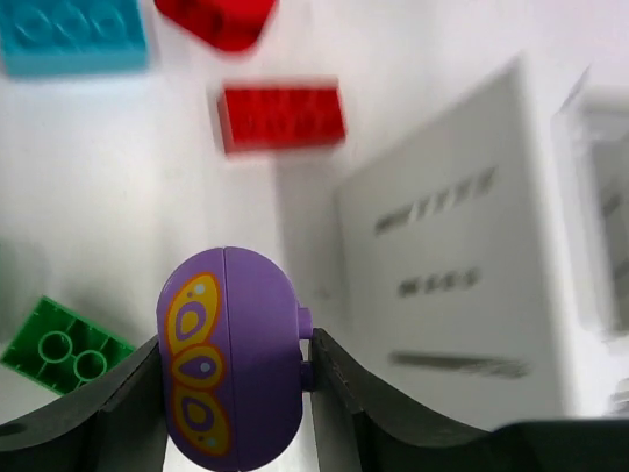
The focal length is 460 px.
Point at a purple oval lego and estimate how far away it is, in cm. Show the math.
Position in the image: (230, 349)
Endpoints: (226, 247), (248, 471)
Size in the image = sqrt((248 - 226)**2 + (471 - 247)**2) = 225 px
Real size ~ 6.4 cm
Depth = focal length * real size / size in the image = 460 * 6.4 / 225 = 13.1 cm
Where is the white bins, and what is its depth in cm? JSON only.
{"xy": [466, 233], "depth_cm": 16.2}
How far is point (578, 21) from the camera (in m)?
0.330
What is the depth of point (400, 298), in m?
0.205
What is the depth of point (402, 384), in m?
0.207
